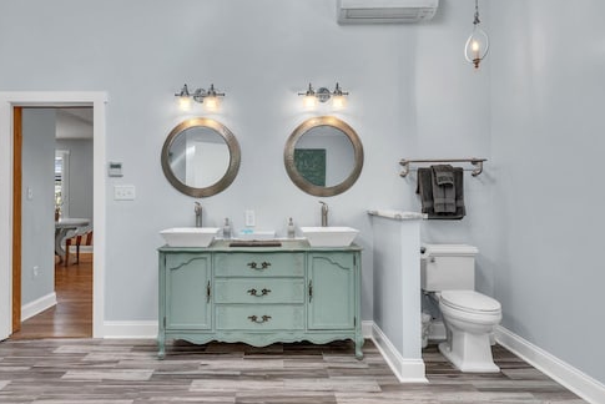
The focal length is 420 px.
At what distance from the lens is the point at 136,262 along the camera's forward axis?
3.40 meters

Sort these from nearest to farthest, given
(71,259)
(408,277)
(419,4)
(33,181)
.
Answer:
(408,277)
(419,4)
(33,181)
(71,259)

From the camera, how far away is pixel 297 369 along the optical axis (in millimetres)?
2841

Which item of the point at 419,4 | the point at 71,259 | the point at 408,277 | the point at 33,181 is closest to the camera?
the point at 408,277

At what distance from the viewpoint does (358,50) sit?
3.45 metres

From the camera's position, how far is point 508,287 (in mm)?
3340

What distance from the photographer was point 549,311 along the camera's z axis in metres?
2.85

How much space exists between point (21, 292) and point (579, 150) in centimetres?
444

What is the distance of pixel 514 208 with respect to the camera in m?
3.25

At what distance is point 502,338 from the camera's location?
3.39 m

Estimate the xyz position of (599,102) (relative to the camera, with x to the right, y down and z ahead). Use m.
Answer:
(1.63, -0.55, 2.38)

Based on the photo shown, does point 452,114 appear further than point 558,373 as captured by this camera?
Yes

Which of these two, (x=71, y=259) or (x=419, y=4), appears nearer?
(x=419, y=4)

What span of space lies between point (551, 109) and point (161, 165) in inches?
112

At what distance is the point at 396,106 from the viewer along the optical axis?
3491 mm

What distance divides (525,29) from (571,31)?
0.50 m

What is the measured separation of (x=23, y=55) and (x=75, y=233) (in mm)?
5019

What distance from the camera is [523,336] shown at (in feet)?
10.3

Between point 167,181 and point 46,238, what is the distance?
1.72 m

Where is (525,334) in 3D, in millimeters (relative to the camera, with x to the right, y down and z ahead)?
(1575, 935, 3117)

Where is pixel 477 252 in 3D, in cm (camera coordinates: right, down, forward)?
(136, 39, 340)

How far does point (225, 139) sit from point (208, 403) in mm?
1937

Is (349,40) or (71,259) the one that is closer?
(349,40)
